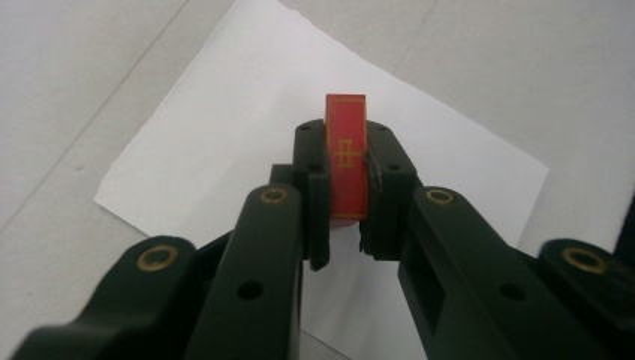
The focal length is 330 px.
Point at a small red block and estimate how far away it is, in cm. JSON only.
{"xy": [346, 153], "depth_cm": 10.1}
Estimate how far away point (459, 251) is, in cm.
6.3
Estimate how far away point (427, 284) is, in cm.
7.8
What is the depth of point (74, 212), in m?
0.117
